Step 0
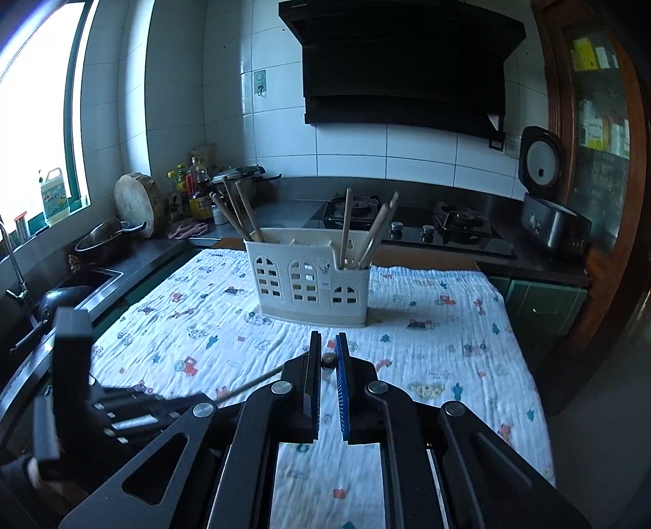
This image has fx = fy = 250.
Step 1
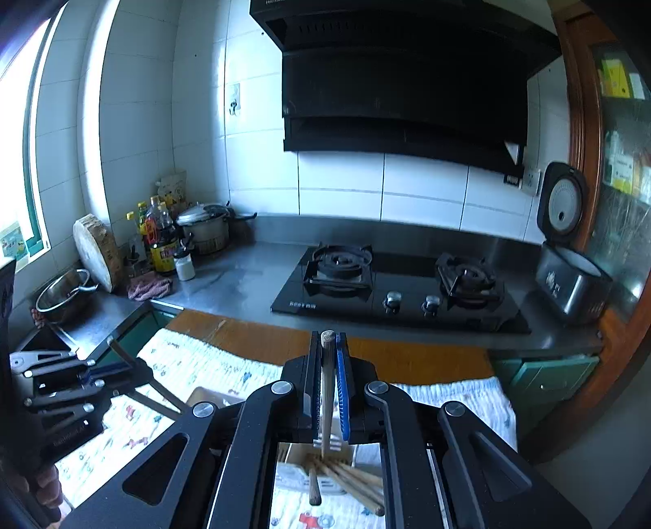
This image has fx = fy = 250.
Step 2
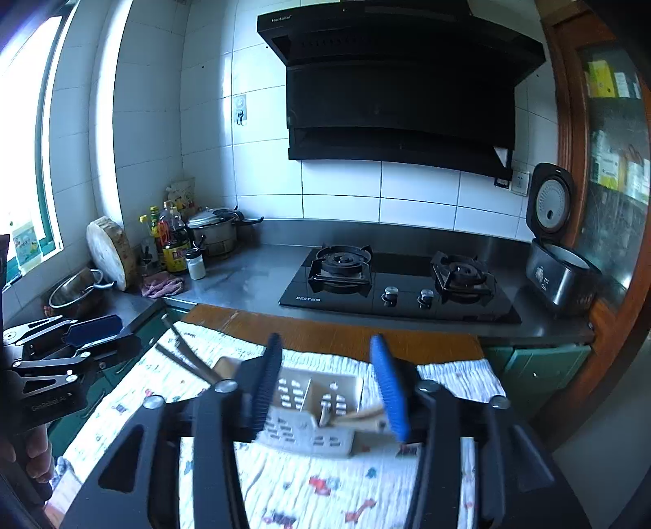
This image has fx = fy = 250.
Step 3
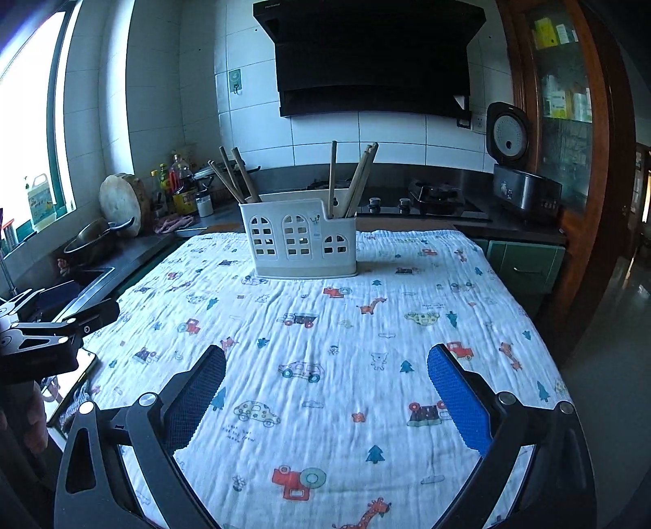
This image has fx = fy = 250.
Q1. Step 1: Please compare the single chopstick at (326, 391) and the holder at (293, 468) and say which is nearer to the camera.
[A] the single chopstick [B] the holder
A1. [A] the single chopstick

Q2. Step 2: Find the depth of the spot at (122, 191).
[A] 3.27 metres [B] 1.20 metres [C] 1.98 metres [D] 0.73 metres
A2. [D] 0.73 metres

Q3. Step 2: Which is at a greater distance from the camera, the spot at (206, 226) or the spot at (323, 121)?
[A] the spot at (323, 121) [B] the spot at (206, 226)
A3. [B] the spot at (206, 226)

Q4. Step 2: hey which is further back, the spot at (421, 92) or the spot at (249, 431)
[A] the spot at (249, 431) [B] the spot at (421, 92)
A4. [B] the spot at (421, 92)

